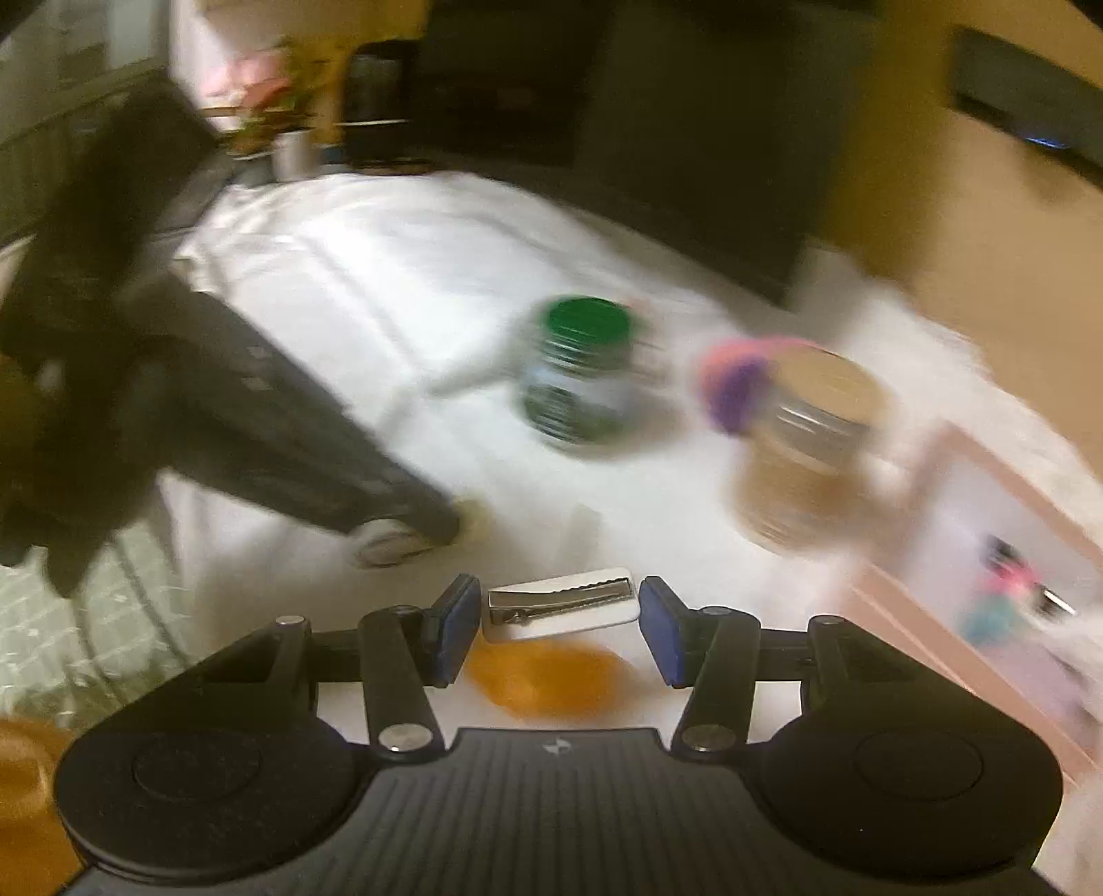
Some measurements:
Question: I'm curious how wide the green-lidded jar is.
A. 64 mm
B. 101 mm
Answer: A

